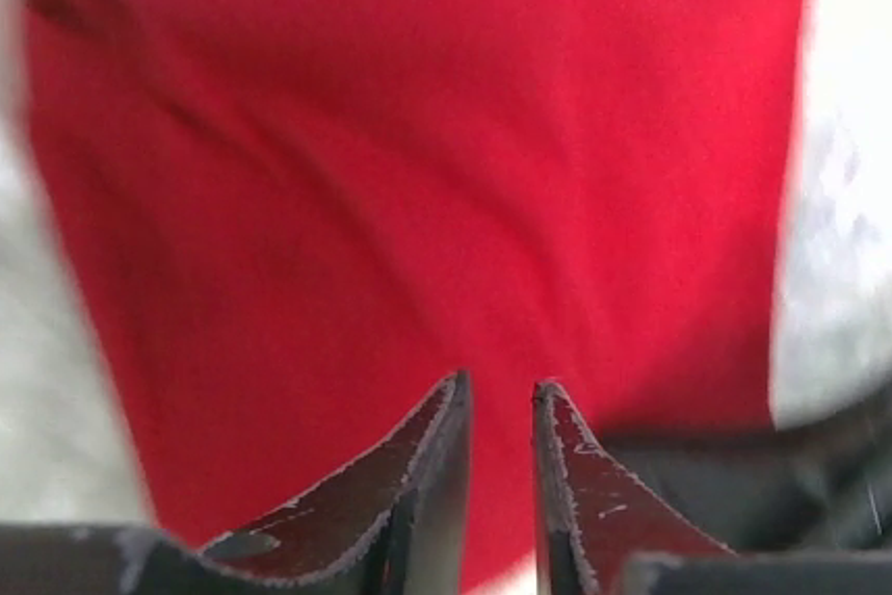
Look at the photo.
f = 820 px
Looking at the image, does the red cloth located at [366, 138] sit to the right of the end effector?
No
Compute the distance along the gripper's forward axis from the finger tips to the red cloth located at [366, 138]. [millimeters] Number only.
93
